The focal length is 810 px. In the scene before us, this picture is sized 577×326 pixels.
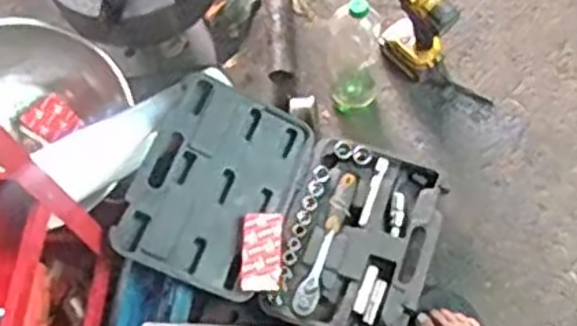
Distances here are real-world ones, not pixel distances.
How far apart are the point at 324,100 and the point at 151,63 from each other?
34.2 centimetres

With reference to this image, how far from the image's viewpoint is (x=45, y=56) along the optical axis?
1.51 m

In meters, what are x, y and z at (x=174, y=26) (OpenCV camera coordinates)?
(-0.206, -0.251, 1.506)

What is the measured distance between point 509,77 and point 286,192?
507 mm

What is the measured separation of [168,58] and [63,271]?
0.44 meters

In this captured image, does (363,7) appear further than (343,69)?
No

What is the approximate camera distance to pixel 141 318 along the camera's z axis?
1381mm

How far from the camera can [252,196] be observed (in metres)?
1.43

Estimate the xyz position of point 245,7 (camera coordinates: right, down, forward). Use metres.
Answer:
(-0.086, -0.314, 1.636)

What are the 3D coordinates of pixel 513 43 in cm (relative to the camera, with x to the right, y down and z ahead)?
(45.8, -24.3, 159.5)

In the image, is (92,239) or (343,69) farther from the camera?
(343,69)

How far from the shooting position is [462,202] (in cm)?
147.7

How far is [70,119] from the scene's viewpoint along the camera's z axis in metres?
1.53

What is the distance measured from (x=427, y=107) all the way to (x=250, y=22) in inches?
15.51

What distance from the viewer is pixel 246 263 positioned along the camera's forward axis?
139.0 centimetres

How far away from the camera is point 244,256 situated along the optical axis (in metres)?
1.39

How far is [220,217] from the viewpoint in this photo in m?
1.41

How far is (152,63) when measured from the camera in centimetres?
160.4

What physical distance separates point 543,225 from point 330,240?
40.0 cm

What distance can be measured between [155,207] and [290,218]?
0.23 metres
